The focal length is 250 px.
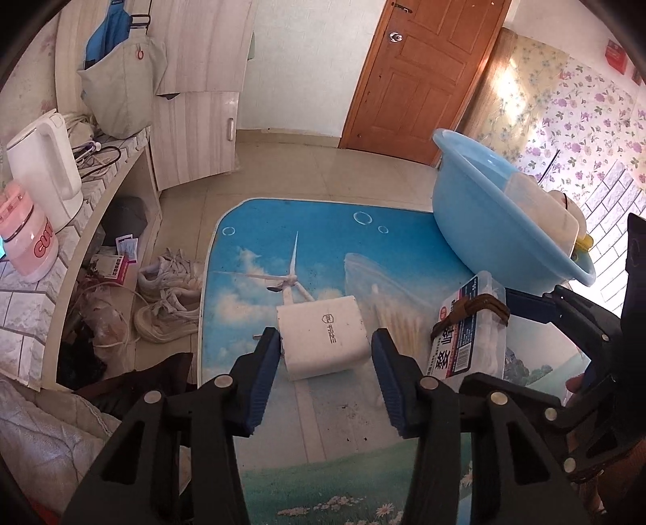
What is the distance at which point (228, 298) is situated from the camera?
0.155m

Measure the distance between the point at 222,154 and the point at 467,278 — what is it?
0.974 metres

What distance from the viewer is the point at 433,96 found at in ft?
4.272

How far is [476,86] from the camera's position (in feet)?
3.950

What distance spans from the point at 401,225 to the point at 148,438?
260 millimetres

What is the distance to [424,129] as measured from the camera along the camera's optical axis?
1.529 m

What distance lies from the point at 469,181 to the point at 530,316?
0.394 ft

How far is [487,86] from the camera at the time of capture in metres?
1.130

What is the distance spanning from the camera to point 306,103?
1.269 meters

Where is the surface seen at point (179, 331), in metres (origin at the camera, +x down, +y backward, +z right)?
(0.169, -0.590, -0.402)

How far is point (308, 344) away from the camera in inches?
4.70

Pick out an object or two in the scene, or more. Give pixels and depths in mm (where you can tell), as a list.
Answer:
- white plug charger [323,339]: 122 mm
- white kettle [45,170]
- clear labelled box [468,343]
- pink jar [28,243]
- picture-printed table [323,250]: 201 mm

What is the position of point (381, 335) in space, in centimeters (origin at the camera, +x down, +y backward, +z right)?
(3.0, -11.0, 2.6)

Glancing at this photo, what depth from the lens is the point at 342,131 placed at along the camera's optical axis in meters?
1.483

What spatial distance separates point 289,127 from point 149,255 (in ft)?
3.786

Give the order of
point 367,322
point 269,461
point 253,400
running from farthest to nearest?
1. point 367,322
2. point 269,461
3. point 253,400

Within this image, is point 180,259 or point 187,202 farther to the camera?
point 187,202

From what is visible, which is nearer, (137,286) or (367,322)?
(367,322)
